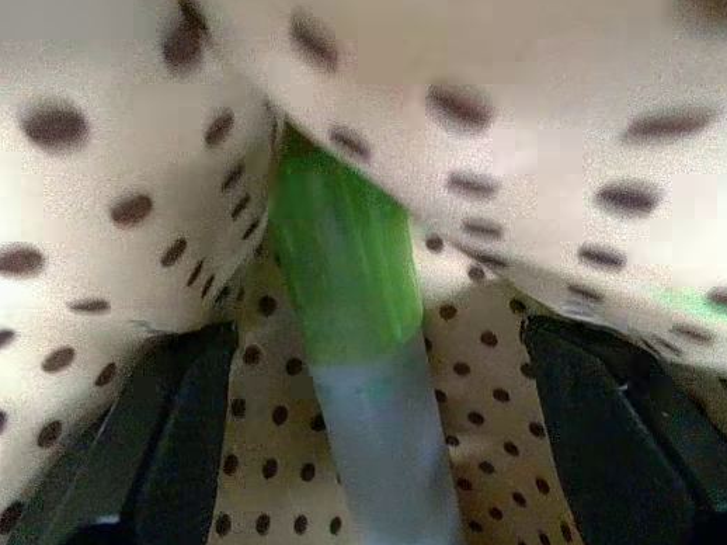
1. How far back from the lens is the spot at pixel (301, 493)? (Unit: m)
Approximately 0.12 m.
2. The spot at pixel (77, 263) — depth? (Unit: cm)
Approximately 6 cm.
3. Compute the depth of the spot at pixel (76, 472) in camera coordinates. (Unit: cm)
Approximately 7 cm.
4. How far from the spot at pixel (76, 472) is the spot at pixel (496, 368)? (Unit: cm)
Approximately 8 cm.
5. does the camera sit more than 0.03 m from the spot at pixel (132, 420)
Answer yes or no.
Yes.
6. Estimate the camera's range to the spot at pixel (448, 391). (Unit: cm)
Approximately 13 cm.
